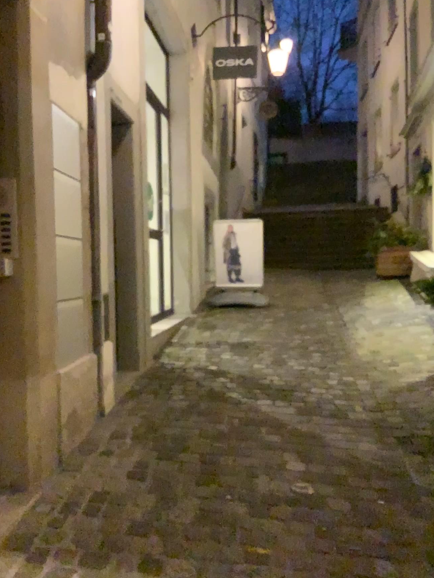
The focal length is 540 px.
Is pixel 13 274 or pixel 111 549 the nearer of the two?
pixel 111 549

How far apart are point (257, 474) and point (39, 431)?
1.01 m

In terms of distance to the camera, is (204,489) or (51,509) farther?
(204,489)

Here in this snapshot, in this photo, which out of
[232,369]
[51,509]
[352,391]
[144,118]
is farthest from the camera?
[144,118]

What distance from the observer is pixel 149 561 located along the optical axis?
74.6 inches

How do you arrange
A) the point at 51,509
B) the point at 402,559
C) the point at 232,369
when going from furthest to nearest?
the point at 232,369, the point at 51,509, the point at 402,559

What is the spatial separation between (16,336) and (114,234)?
64.3 inches

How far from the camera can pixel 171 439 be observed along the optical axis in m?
2.89

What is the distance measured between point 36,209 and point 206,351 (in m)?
2.61

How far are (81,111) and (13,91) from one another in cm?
67

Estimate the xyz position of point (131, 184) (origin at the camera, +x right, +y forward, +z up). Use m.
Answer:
(-0.67, 4.21, 0.83)

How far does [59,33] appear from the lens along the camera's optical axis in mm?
2653

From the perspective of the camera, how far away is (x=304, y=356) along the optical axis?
4570mm

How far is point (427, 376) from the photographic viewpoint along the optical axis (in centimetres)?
392

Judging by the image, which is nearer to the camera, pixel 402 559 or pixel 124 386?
pixel 402 559

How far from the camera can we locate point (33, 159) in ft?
7.66

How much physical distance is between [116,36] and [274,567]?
309 centimetres

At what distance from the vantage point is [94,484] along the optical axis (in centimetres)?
240

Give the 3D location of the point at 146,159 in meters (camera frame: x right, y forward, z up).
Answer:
(-0.62, 4.71, 1.15)

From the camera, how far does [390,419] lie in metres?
3.20

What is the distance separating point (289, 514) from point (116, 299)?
221cm

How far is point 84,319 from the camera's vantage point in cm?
297

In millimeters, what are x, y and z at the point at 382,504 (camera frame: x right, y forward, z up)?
(702, 2307, -915)
